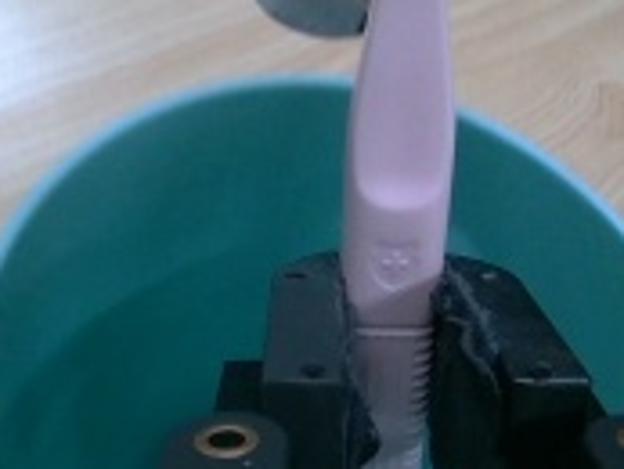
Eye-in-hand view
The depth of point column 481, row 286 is 4 inches.
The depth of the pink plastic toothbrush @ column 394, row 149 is 4 inches.
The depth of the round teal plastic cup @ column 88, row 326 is 5 inches.
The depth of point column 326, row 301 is 4 inches.
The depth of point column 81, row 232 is 4 inches.
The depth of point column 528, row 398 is 3 inches.
